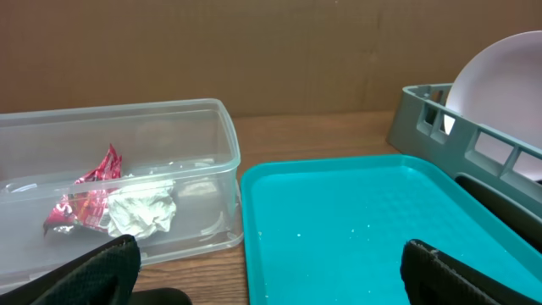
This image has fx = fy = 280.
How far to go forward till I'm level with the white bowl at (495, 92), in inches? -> 12.1
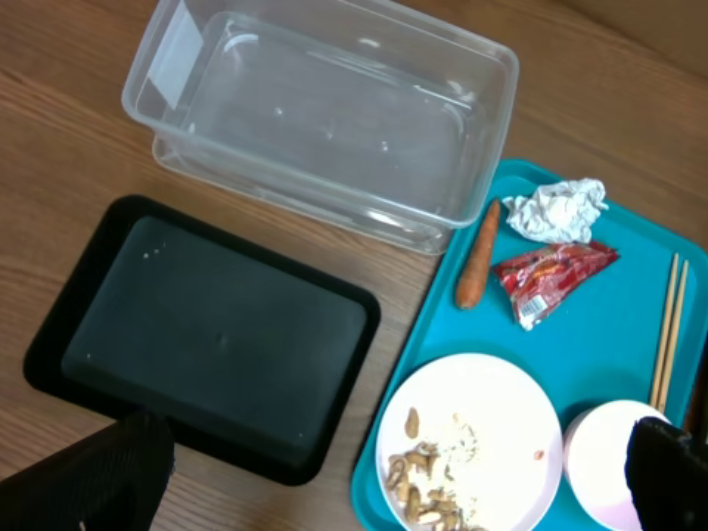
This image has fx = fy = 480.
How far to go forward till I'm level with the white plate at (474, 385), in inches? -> 12.3
